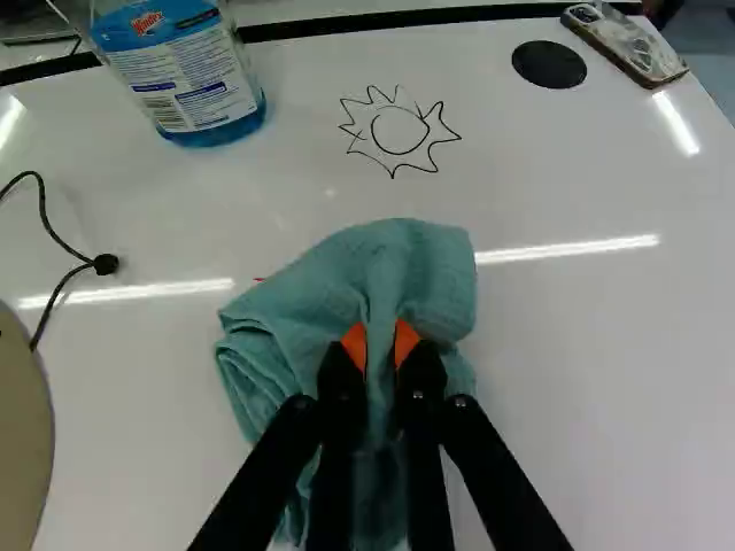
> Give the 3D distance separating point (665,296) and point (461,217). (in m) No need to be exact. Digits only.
0.19
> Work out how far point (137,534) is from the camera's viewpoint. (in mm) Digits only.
173
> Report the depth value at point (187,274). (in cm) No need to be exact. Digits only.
24
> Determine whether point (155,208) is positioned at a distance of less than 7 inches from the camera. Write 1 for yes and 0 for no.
0
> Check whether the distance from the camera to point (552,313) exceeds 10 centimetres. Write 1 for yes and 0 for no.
1
